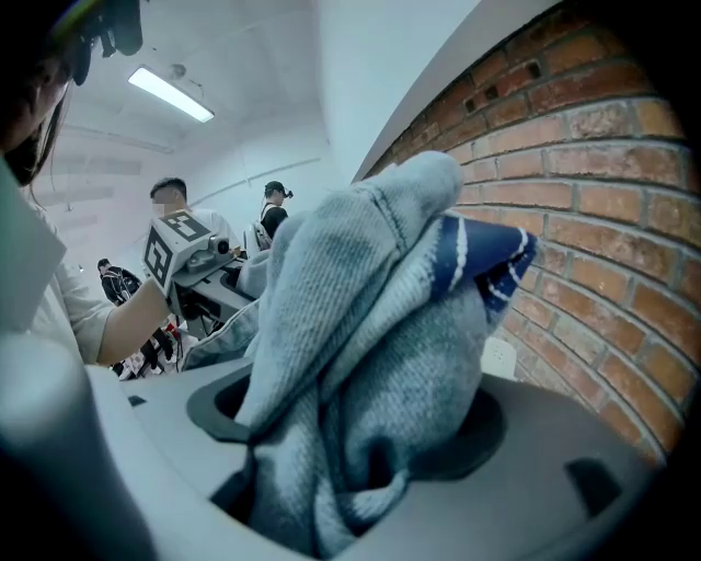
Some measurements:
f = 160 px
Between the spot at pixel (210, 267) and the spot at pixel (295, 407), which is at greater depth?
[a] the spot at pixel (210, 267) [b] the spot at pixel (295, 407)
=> a
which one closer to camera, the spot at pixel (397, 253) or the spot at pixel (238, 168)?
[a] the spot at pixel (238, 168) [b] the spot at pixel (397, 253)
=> b
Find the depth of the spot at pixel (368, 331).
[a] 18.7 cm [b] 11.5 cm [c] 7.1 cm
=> c
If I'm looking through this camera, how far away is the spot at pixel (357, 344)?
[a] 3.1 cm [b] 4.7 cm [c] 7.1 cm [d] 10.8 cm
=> c
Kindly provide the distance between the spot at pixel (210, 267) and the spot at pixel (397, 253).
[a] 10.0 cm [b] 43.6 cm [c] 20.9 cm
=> c
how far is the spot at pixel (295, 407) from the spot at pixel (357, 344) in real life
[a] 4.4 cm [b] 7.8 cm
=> a
